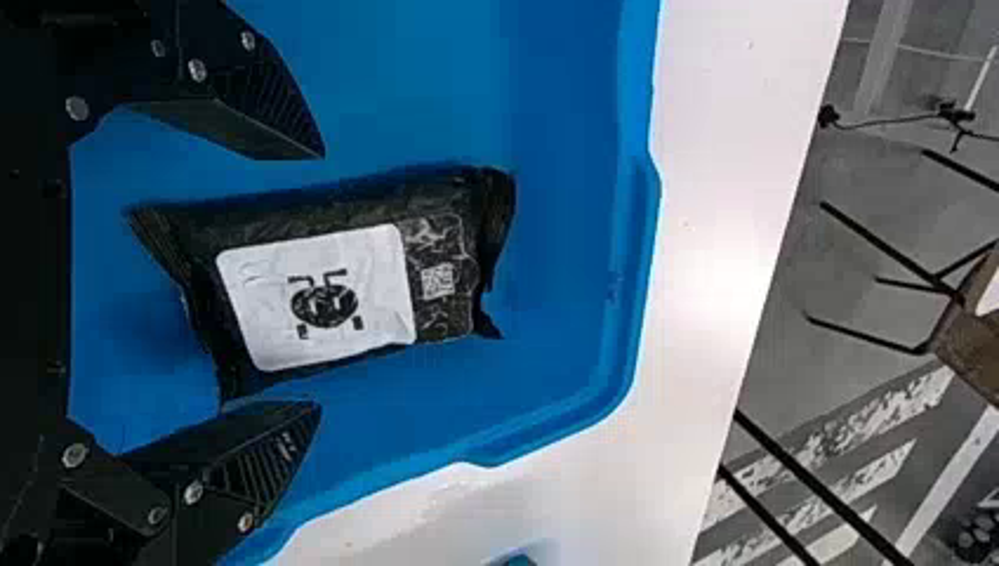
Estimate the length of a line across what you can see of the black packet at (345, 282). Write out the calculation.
Physical size ≈ 12.3 cm
Opposite edges: (183, 302), (494, 264)
Size in pixels = sqrt((494 - 183)^2 + (302 - 264)^2) = 313 px
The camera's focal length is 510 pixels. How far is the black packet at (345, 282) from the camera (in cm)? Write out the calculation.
Depth = focal length * physical size / size in pixels = 510 * 12.3 / 313 = 20.0 cm
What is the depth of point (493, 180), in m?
0.215
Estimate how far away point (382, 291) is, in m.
0.203
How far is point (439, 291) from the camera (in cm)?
21.2
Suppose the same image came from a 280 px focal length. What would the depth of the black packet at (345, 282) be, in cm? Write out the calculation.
Depth = focal length * physical size / size in pixels = 280 * 12.3 / 313 = 11.0 cm
